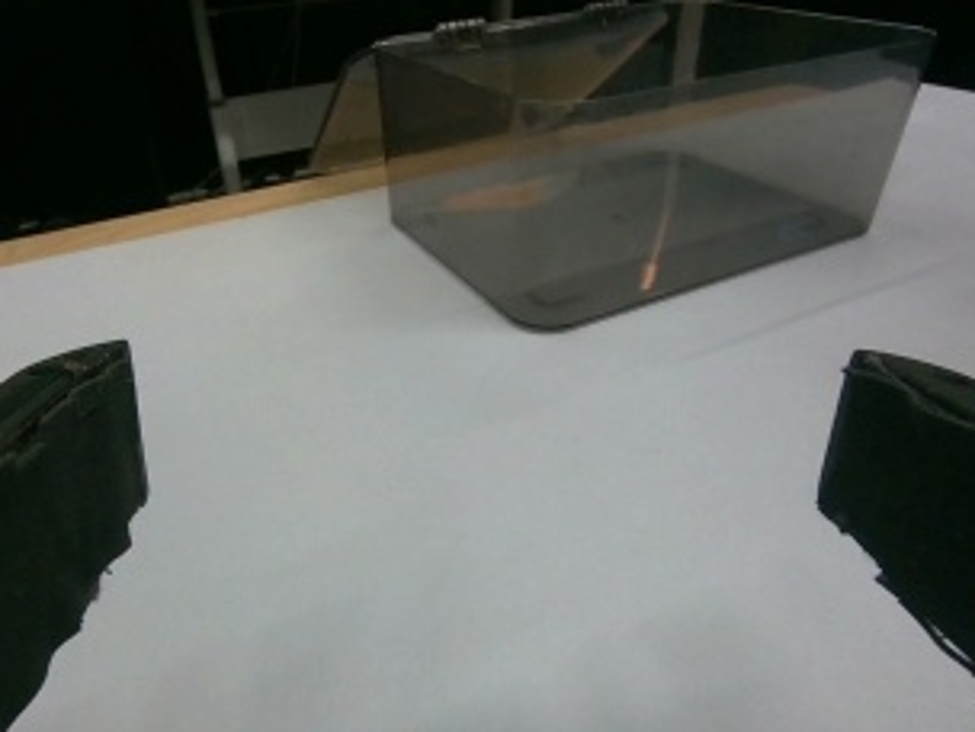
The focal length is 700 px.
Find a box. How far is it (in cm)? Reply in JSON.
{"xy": [639, 146], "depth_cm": 27.0}
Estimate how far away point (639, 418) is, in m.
0.253
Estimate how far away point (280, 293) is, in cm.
34.7
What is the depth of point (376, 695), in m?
0.171
